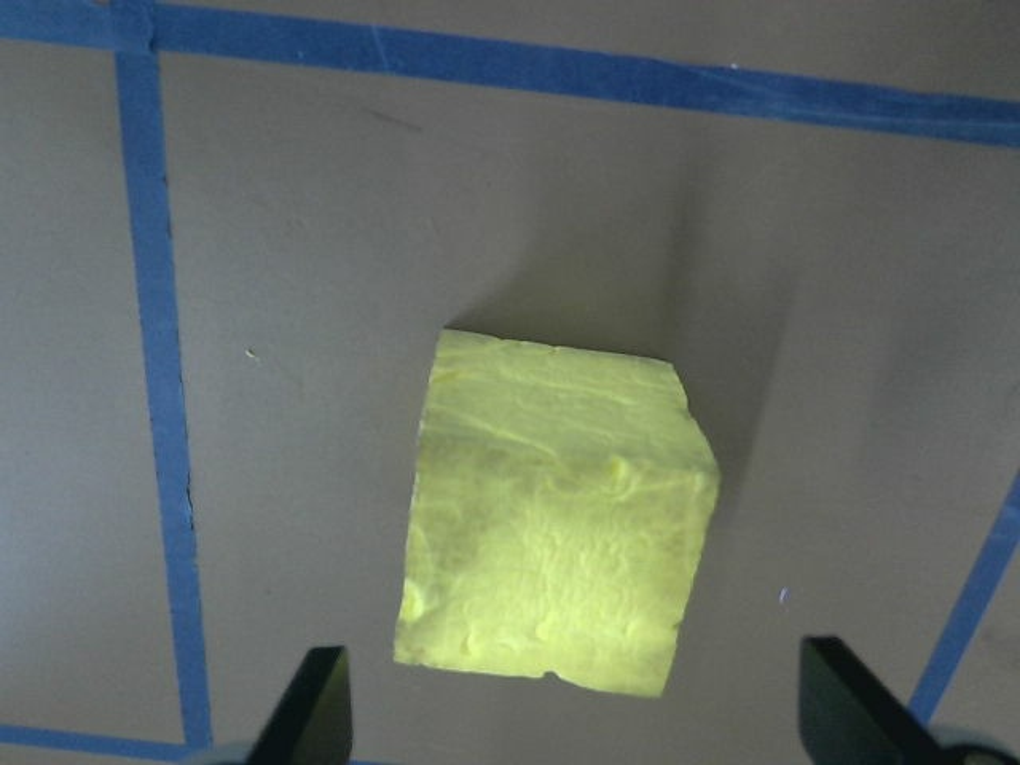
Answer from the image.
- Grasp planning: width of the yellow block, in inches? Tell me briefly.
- Looks like 2.3 in.
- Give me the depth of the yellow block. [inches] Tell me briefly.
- The depth is 5.9 in.
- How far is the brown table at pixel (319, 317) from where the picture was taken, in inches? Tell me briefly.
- 7.6 in from the camera.
